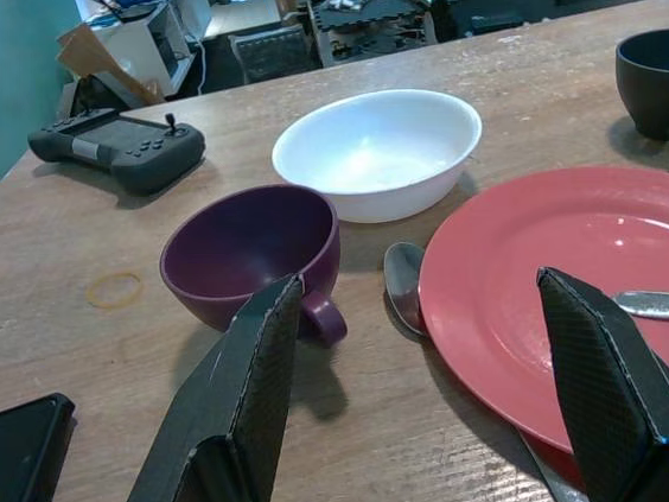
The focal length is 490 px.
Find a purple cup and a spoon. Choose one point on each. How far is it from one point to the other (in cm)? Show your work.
Purple cup: pixel (262, 234), depth ≈ 30.8 cm
Spoon: pixel (402, 261), depth ≈ 30.2 cm
Offset across the image ≈ 9.0 cm
Depth offset = 30.8 - 30.2 = 0.6 cm
Distance = sqrt(offset across the image^2 + depth offset^2) = sqrt(9.0^2 + 0.6^2) = 9.0 cm
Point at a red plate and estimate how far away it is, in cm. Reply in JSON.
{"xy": [618, 228], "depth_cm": 30.9}
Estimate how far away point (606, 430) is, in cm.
7.6
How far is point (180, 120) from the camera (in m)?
0.592
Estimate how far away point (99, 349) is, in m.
0.307
